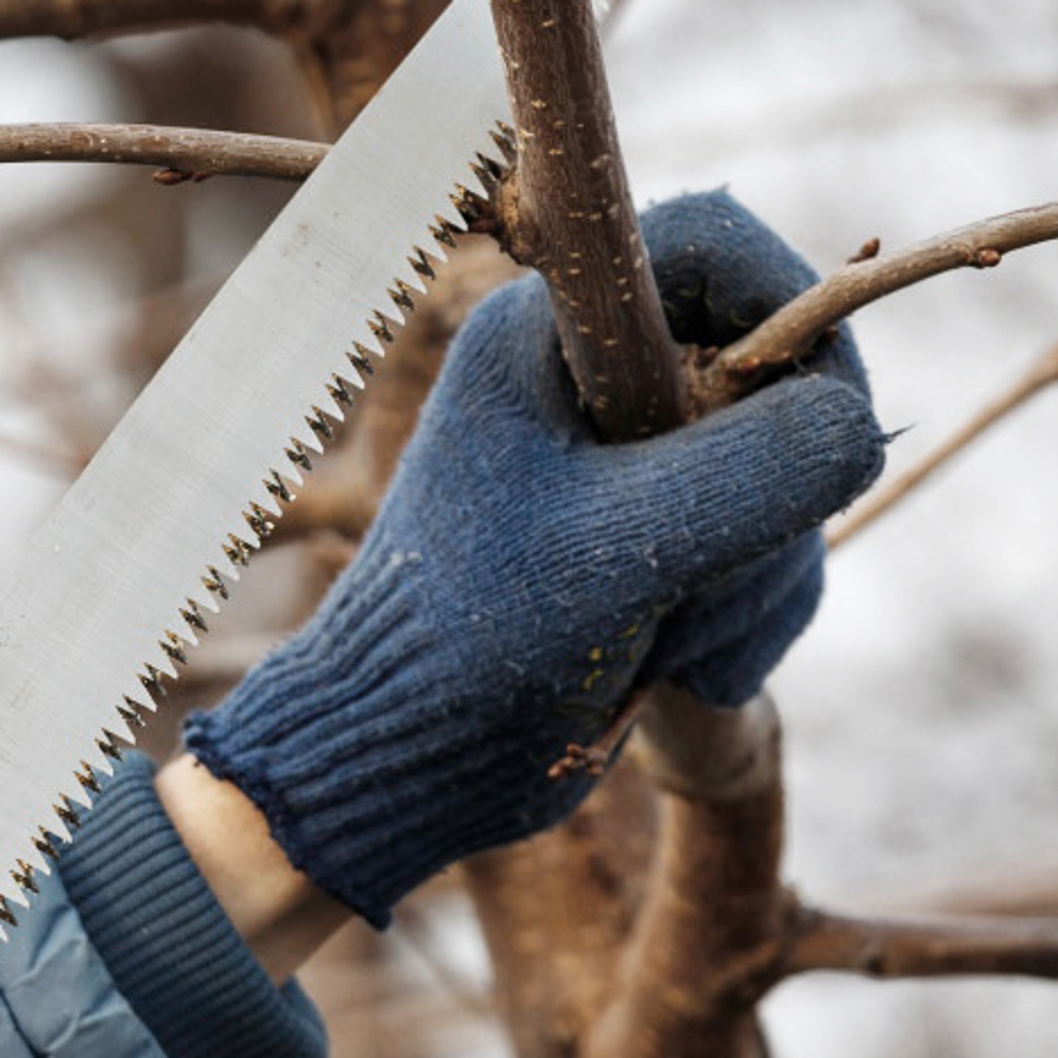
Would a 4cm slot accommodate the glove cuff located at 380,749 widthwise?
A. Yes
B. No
B.
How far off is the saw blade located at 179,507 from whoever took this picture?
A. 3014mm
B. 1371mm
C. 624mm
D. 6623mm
C.
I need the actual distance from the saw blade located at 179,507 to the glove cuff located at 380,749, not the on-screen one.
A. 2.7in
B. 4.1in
A.
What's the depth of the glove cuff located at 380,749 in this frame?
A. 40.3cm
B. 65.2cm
B.
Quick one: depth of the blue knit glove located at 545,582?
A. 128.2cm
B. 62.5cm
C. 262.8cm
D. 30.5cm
B.
